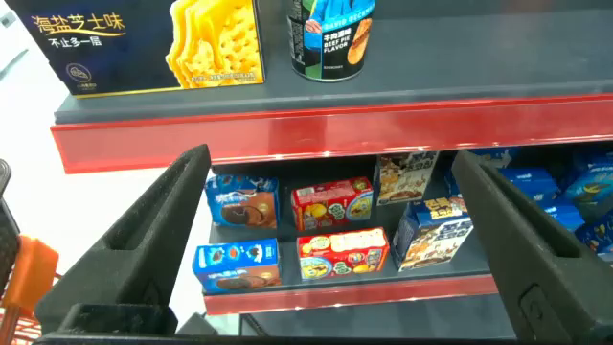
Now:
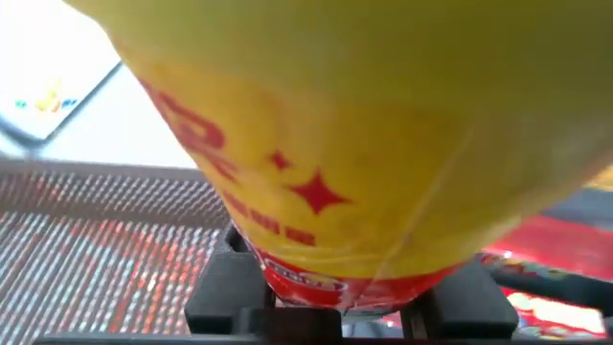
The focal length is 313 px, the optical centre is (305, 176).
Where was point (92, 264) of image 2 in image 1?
out of view
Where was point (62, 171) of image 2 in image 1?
out of view
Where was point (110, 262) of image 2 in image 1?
out of view
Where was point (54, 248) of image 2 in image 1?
out of view
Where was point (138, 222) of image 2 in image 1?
out of view
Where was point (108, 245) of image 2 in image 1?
out of view
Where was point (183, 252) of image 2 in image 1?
out of view
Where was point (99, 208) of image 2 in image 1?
out of view
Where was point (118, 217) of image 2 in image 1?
out of view
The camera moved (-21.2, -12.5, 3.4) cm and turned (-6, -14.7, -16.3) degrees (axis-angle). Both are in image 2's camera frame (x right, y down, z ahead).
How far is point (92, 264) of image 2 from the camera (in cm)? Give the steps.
Match in image 1: out of view, so can't triangulate
Estimated depth ~ 34.9 cm
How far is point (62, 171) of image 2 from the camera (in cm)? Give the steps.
Match in image 1: out of view, so can't triangulate
Estimated depth ~ 34.4 cm
